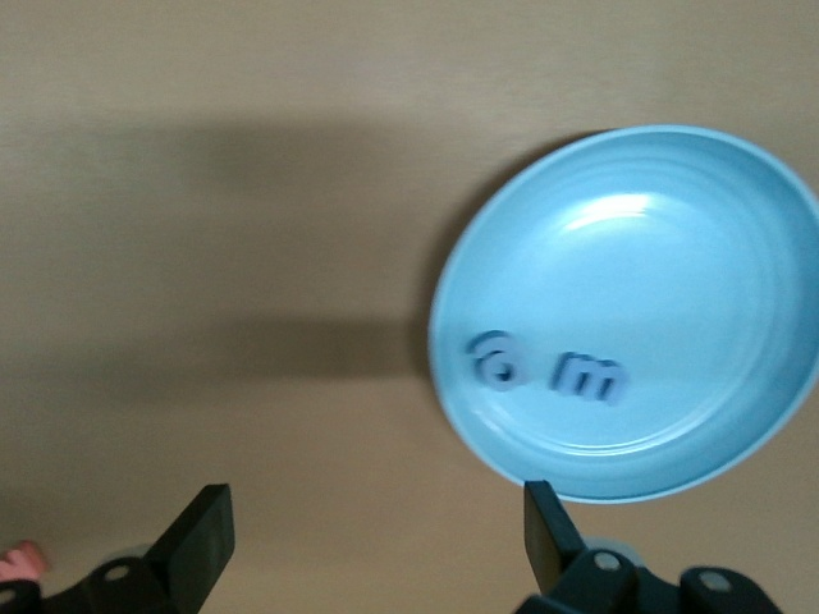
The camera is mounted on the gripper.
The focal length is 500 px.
am i left of the blue plate near <717, 422>
yes
how far ahead along the gripper direction is the blue plate near <717, 422>
(in centimeters) A rough figure will do. Reply in plain English.
Something like 11 cm.
